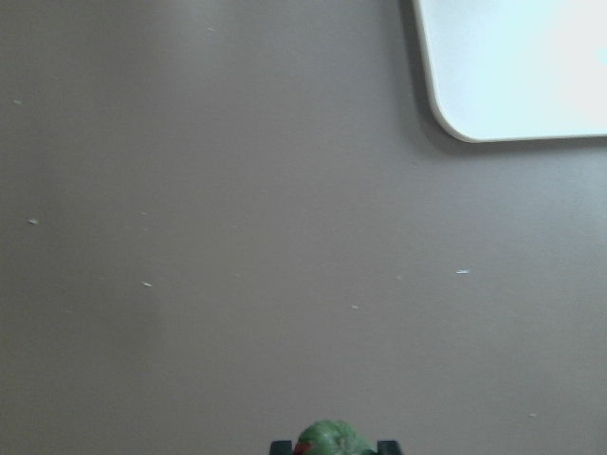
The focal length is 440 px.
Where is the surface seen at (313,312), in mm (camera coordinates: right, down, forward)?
(6, 54, 290)

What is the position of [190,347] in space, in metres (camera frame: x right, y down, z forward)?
(-0.068, 0.070, 0.263)

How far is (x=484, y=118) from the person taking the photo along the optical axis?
336 mm

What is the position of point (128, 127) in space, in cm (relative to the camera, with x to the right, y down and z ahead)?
(-10.7, -6.2, 26.8)

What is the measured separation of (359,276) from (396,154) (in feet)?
0.32

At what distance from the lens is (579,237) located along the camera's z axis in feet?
1.26

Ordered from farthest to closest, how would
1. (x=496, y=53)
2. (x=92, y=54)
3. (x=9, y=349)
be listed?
(x=496, y=53)
(x=92, y=54)
(x=9, y=349)

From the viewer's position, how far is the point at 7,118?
24.6 cm

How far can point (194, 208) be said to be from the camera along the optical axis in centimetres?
27.5

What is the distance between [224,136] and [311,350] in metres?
0.15

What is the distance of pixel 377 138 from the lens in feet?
1.07

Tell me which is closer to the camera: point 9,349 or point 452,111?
point 9,349

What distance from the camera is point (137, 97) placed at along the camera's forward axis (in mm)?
272

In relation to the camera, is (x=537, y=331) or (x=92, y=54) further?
(x=537, y=331)

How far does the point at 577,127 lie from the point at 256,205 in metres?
0.28

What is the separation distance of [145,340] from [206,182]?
10.2cm

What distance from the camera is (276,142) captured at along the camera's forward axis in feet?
0.98

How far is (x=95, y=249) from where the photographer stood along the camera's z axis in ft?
0.83

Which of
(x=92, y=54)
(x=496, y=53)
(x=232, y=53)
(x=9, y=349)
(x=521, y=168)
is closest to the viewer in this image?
(x=9, y=349)

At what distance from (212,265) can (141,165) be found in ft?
0.24

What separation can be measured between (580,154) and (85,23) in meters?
0.41

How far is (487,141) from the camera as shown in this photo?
34.1 cm
